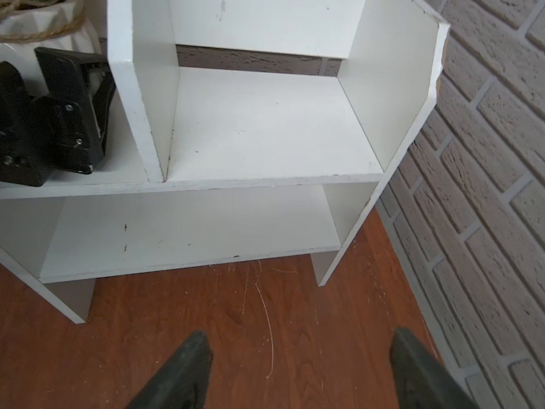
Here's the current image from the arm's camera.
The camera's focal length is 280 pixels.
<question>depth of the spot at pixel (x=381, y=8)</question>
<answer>9.1 inches</answer>
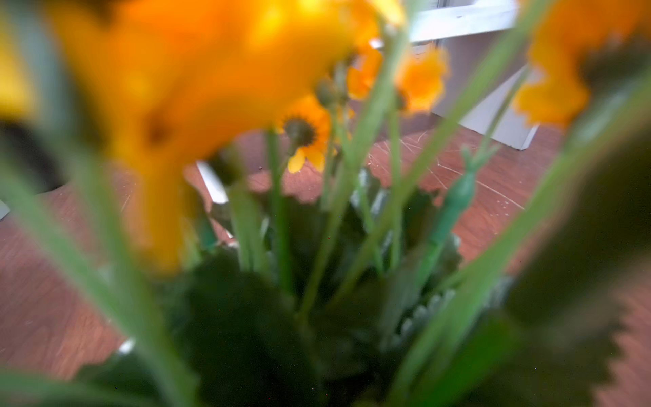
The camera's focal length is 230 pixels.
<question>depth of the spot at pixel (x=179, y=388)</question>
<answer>2.5 inches</answer>
